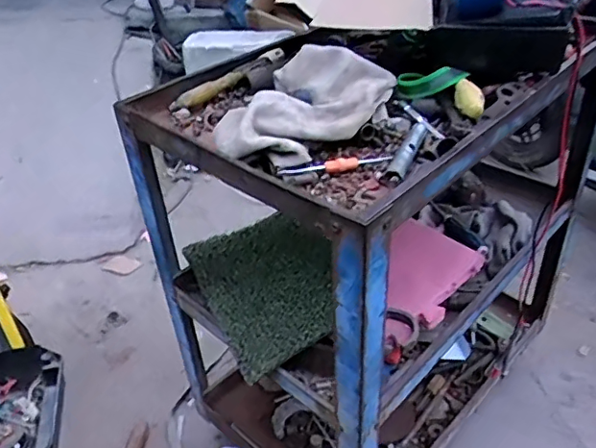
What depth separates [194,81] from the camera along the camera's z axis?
0.70m

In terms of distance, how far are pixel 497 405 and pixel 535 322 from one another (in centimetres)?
19.1

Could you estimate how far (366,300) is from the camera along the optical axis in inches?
20.66

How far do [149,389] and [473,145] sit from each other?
942 mm

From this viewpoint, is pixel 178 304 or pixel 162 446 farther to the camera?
pixel 162 446

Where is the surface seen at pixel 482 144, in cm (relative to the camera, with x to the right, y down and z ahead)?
(19.9, -8.6, 59.6)

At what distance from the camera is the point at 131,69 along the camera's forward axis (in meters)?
1.95

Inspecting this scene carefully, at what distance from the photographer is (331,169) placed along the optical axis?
22.87 inches

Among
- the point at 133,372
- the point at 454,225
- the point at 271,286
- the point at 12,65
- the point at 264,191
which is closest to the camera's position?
the point at 264,191

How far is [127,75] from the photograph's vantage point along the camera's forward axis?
1940 millimetres

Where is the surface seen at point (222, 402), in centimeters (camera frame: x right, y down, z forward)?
(-14.0, 32.9, 102.0)

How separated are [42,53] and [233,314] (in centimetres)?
161.1

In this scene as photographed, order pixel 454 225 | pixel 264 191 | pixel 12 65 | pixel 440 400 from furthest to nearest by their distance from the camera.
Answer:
1. pixel 12 65
2. pixel 440 400
3. pixel 454 225
4. pixel 264 191

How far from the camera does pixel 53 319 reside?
1.34 meters

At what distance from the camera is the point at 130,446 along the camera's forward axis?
41.46 inches

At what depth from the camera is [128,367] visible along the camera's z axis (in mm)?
1246

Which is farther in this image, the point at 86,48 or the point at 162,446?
the point at 86,48

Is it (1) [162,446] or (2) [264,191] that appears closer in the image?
(2) [264,191]

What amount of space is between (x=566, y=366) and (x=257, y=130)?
97.9cm

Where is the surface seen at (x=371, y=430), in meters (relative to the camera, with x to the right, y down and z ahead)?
(0.088, 0.245, 0.657)

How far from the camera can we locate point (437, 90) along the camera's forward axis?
676 millimetres

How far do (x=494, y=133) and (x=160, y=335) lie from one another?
98.5cm

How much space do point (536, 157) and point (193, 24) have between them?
4.293 feet
